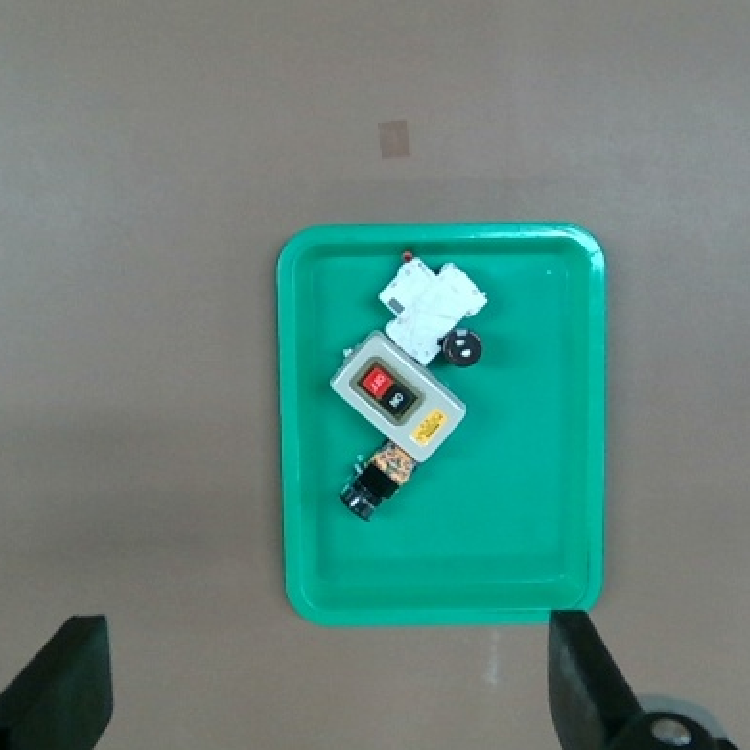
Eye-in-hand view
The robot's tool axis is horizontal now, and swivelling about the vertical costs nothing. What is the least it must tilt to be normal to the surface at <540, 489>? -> 89°
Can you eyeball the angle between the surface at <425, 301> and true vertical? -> 87°
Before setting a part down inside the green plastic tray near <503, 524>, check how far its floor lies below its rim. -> 26 mm
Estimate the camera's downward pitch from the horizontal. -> 83°
